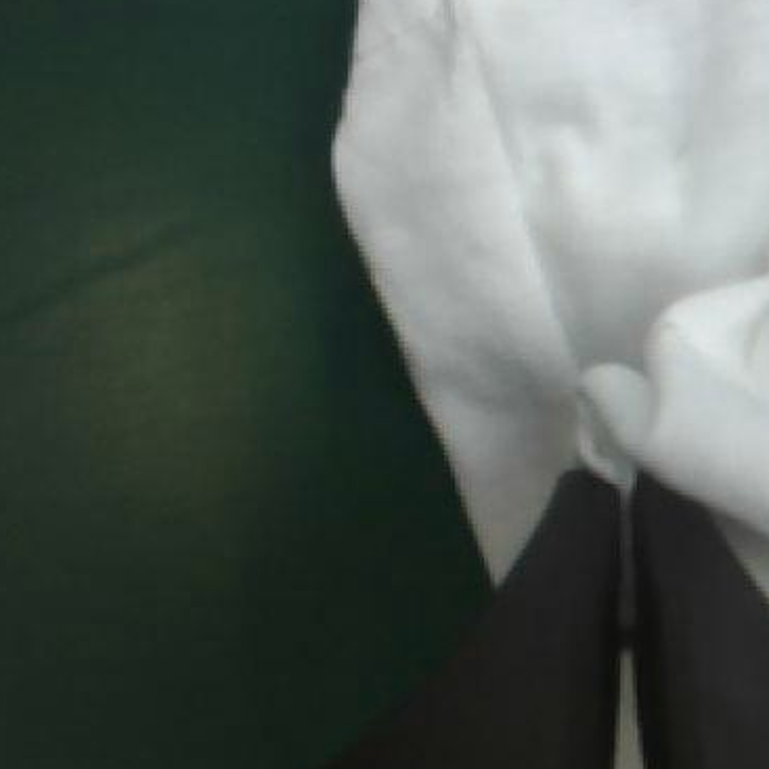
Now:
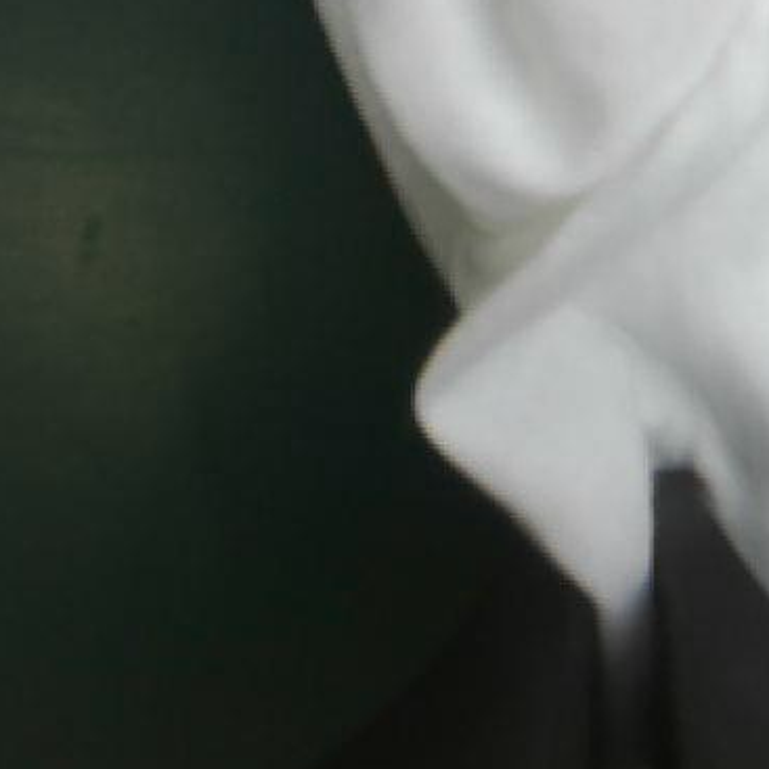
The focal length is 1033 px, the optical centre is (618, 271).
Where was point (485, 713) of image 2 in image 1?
on the gripper
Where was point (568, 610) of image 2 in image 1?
on the gripper
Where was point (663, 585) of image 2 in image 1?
on the gripper
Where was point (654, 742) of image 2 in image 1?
on the gripper
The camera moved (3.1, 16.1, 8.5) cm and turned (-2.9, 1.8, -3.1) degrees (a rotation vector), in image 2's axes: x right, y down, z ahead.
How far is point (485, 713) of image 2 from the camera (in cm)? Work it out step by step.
Match in image 1: it moves with the camera, so can't triangulate
Estimated depth ~ 7.1 cm
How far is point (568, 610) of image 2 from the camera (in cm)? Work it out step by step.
Match in image 1: it moves with the camera, so can't triangulate
Estimated depth ~ 8.6 cm
